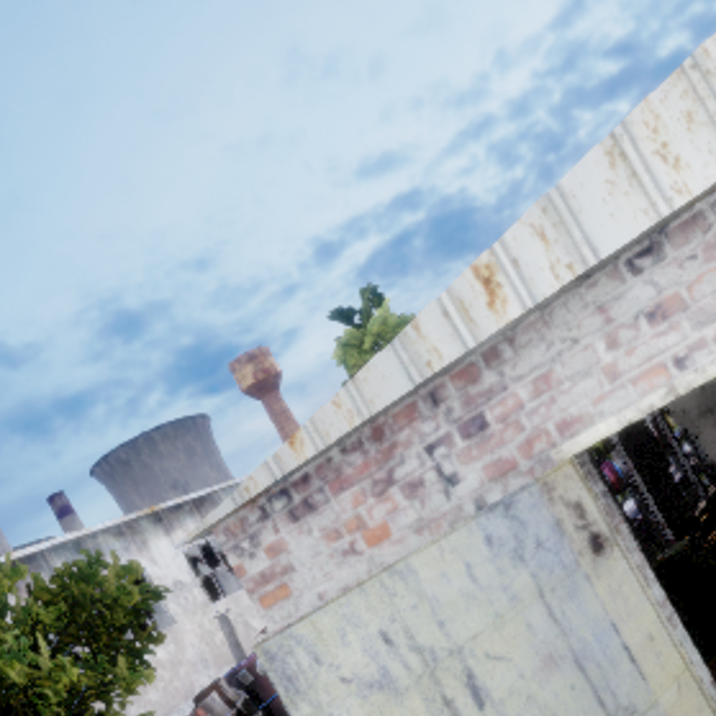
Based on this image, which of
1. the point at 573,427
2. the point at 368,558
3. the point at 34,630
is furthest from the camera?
the point at 34,630

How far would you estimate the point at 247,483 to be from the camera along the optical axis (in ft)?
23.6

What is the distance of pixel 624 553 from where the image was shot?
5.59 m

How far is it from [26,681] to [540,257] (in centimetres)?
747

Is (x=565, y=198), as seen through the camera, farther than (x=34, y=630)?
No

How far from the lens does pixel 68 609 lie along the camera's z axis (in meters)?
9.83

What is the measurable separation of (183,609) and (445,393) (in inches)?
1168

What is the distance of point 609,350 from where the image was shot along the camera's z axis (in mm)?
5613

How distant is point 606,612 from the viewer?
17.2ft

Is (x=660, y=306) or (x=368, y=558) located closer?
(x=660, y=306)

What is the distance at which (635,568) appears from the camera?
556 centimetres

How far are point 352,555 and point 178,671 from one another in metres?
27.5

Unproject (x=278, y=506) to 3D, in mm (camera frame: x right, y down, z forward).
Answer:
(-679, 1361, 7367)

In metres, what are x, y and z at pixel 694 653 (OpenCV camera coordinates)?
(2.52, 2.22, 5.64)

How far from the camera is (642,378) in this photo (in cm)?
550

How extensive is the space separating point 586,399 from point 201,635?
30539 millimetres

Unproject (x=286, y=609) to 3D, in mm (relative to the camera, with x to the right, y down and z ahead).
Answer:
(-642, 2338, 7454)

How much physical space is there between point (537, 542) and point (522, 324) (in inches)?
63.8

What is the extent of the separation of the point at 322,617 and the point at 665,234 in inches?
130

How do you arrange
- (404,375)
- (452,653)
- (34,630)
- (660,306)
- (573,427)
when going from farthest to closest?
1. (34,630)
2. (404,375)
3. (573,427)
4. (660,306)
5. (452,653)

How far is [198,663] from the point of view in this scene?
3223 centimetres

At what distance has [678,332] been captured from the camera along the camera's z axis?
5.34 m

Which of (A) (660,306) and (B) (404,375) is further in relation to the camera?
(B) (404,375)
